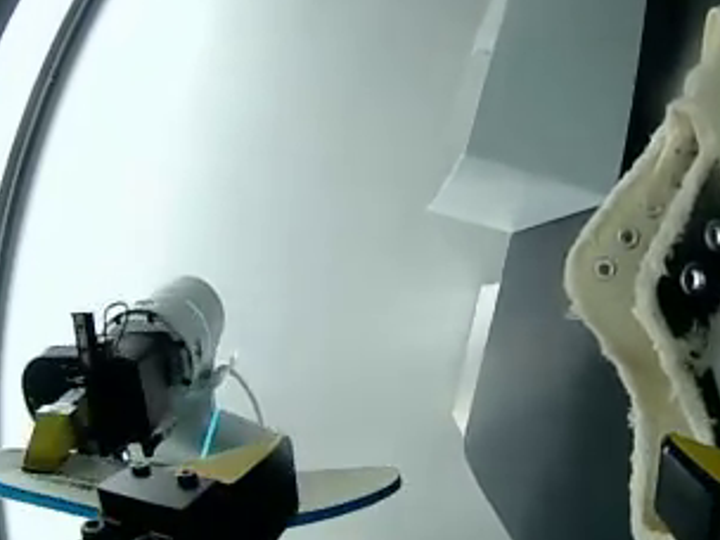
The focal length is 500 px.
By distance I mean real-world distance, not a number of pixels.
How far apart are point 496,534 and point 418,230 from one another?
3.593 ft

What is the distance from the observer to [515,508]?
459mm

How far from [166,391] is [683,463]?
0.386 meters

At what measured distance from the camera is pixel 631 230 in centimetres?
19.4

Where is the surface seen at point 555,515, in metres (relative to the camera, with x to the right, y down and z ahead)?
(0.154, 0.209, 0.360)

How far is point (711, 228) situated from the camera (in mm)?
129

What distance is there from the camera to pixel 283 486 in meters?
0.109

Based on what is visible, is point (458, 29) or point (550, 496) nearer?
point (550, 496)

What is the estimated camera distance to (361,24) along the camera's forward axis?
1.668 metres

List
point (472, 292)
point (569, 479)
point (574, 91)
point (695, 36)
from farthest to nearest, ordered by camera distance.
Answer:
point (472, 292) → point (574, 91) → point (569, 479) → point (695, 36)

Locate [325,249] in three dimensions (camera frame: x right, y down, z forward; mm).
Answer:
(-113, -65, 1623)

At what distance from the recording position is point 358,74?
1653 mm

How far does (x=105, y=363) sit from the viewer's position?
1.025ft

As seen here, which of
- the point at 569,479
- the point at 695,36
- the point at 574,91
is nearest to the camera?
the point at 695,36

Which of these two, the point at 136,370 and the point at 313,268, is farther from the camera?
the point at 313,268

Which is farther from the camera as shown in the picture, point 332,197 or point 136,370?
point 332,197

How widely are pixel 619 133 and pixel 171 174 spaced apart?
1584 millimetres

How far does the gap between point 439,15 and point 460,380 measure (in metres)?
1.299

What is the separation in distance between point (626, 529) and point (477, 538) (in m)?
1.521

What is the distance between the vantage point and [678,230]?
0.416ft

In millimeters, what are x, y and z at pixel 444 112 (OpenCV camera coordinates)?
(271, -538, 1625)

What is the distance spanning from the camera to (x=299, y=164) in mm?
1645

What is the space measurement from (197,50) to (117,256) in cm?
79.9
